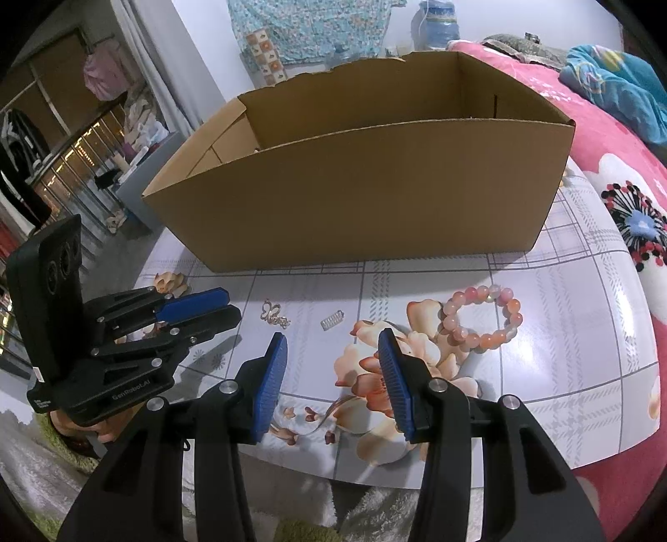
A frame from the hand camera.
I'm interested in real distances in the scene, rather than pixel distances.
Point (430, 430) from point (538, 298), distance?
About 0.14 metres.
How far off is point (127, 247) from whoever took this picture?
About 1.42 metres.
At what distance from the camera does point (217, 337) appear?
It's about 0.20 metres away.
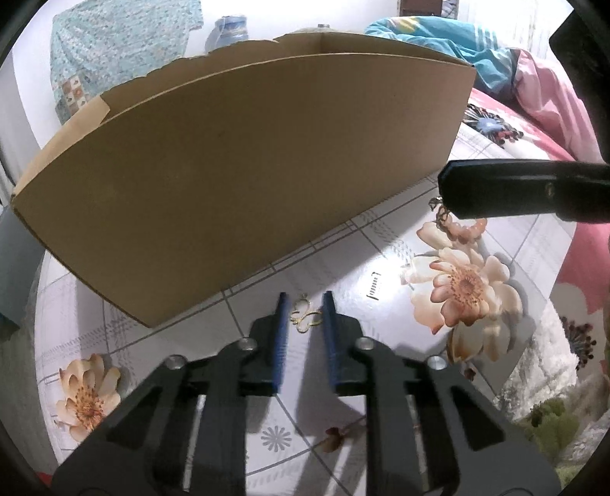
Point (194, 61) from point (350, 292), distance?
About 0.27 metres.
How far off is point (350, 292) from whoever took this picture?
About 0.14 metres.
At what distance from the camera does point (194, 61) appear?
It's about 0.18 metres away.
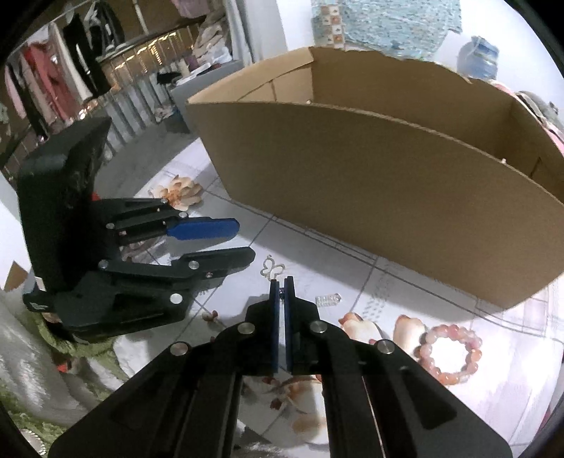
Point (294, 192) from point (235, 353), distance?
About 0.11 metres.
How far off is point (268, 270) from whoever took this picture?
About 0.17 metres.
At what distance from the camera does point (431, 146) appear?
It's about 0.06 metres away.
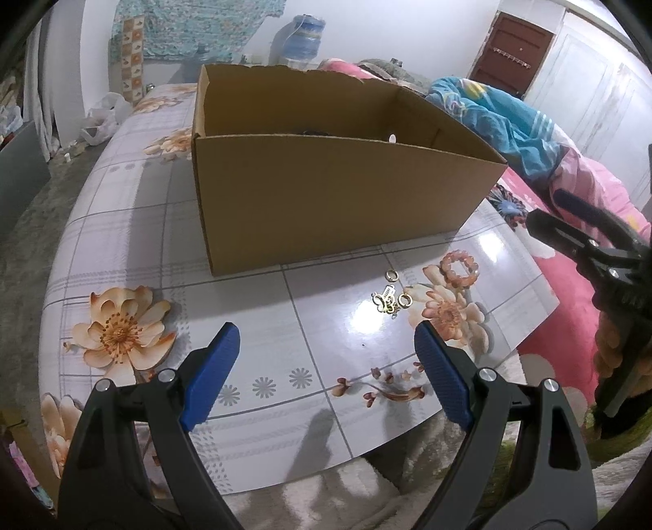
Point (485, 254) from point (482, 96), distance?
About 0.76 metres.
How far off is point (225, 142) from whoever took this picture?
About 0.10 metres.
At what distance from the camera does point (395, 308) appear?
It's about 0.20 metres away.
